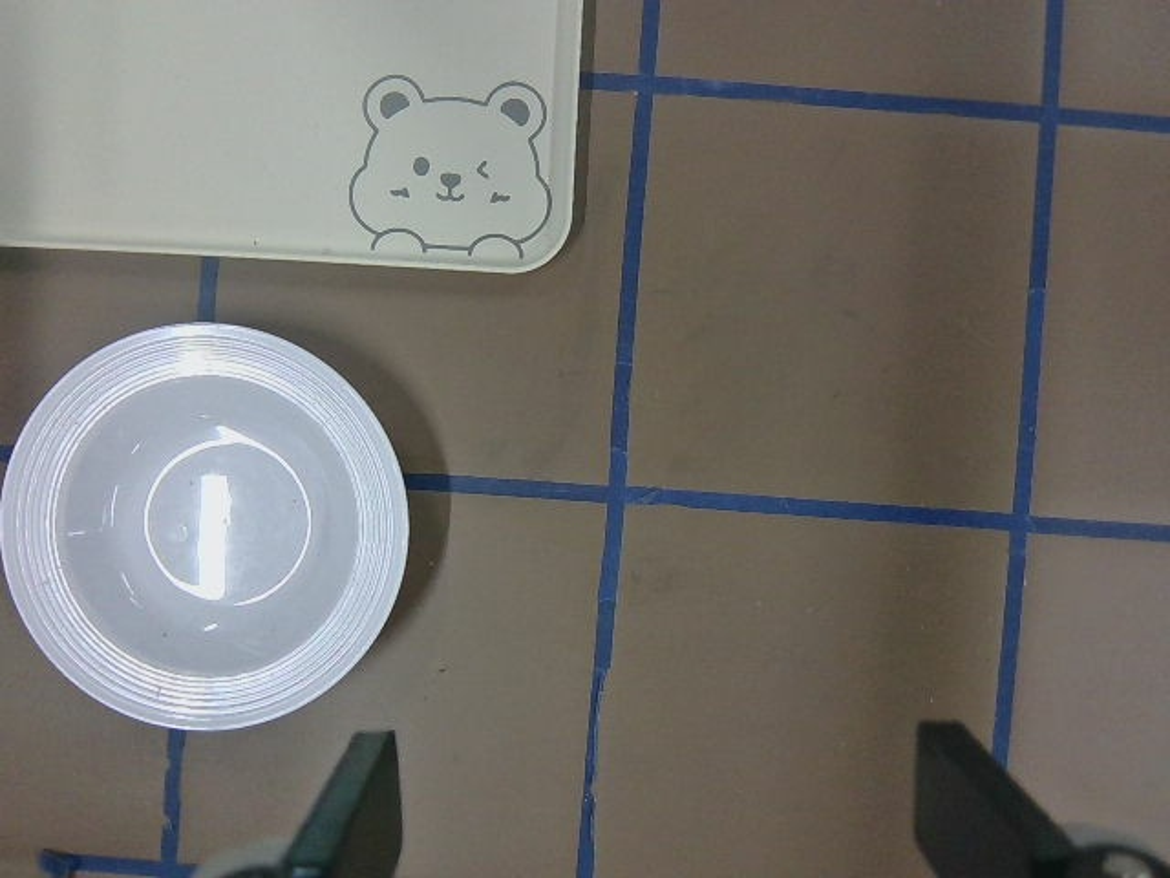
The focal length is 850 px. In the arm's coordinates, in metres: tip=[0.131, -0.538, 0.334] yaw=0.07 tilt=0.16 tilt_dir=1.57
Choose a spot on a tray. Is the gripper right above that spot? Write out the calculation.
Tray: at (384, 132)
Where the gripper would land: (606, 566)
Offset right in the image ~ -0.122 m
Offset up in the image ~ 0.253 m
Image right, in the arm's axes = (cos(yaw), sin(yaw)) = (cos(0.07), sin(0.07)) = (0.998, 0.070)
Image up, in the arm's axes = (-sin(yaw), cos(yaw)) = (-0.070, 0.998)
Move = offset right * image right + offset up * image up = -0.122 * (0.998, 0.070) + 0.253 * (-0.070, 0.998) = (-0.139, 0.244) m
Target = tip + move = (0.131, -0.538) + (-0.139, 0.244) = (-0.008, -0.294) m
Distance to move = sqrt((-0.139)**2 + 0.244**2) = 0.281 m
Lined up (within 0.02 m)? 0.281 >= 0.02, so no
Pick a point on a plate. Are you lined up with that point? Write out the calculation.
Plate: at (205, 525)
Where the gripper would land: (606, 566)
Offset right in the image ~ -0.231 m
Offset up in the image ~ 0.029 m
Image right, in the arm's axes = (cos(yaw), sin(yaw)) = (cos(0.07), sin(0.07)) = (0.998, 0.070)
Image up, in the arm's axes = (-sin(yaw), cos(yaw)) = (-0.070, 0.998)
Move = offset right * image right + offset up * image up = -0.231 * (0.998, 0.070) + 0.029 * (-0.070, 0.998) = (-0.233, 0.013) m
Target = tip + move = (0.131, -0.538) + (-0.233, 0.013) = (-0.102, -0.525) m
Distance to move = sqrt((-0.233)**2 + 0.013**2) = 0.233 m
Lined up (within 0.02 m)? 0.233 >= 0.02, so no
